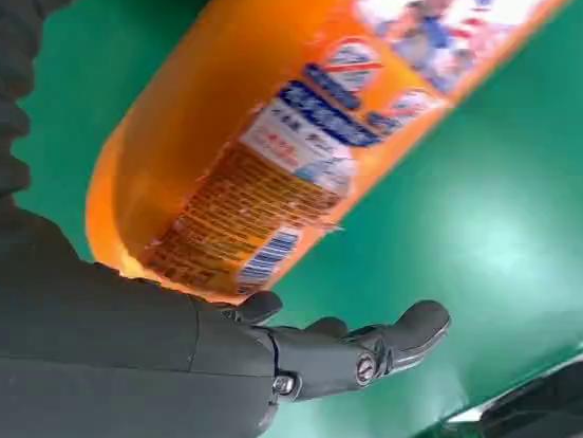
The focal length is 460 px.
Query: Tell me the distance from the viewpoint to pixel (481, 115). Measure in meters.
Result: Approx. 0.220 meters
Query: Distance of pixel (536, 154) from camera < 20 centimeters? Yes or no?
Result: No
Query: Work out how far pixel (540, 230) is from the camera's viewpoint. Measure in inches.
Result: Approx. 13.0 inches
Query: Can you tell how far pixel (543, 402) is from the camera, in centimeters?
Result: Approx. 74.7 centimeters
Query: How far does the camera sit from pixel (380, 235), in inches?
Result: Approx. 11.1 inches
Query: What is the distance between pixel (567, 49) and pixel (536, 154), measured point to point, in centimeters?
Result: Approx. 7.3 centimeters
